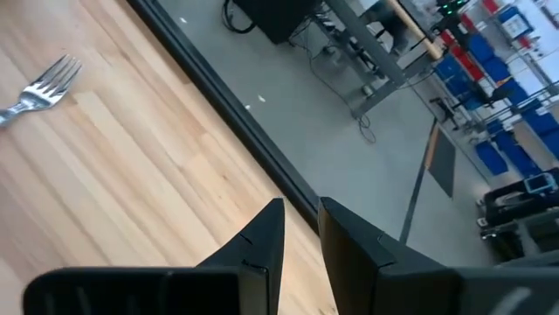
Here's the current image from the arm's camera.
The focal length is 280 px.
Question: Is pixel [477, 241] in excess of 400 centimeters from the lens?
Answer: no

